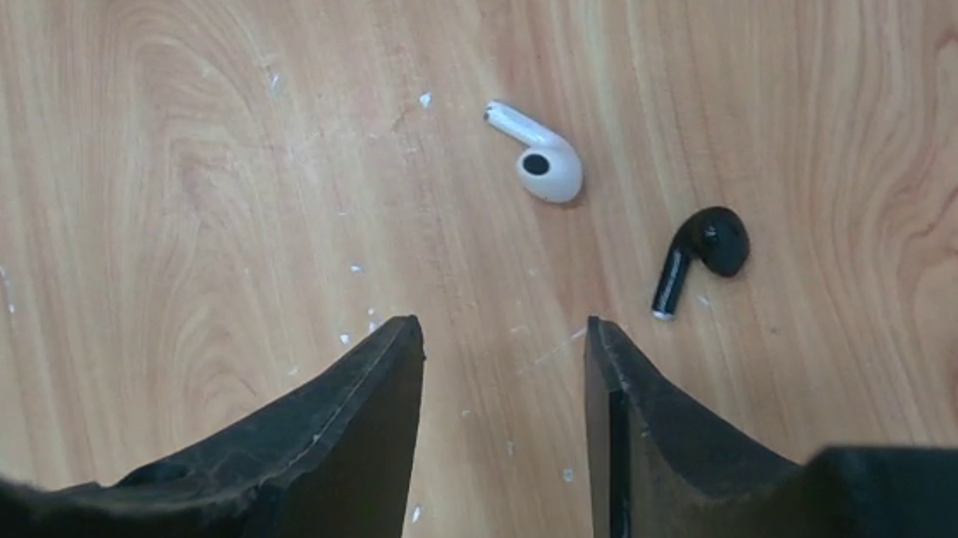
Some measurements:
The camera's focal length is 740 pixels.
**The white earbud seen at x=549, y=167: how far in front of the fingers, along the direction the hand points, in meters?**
The white earbud seen at x=549, y=167 lies ahead of the gripper tips, along the gripper axis, by 0.048 meters.

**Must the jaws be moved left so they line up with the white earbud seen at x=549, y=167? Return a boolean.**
false

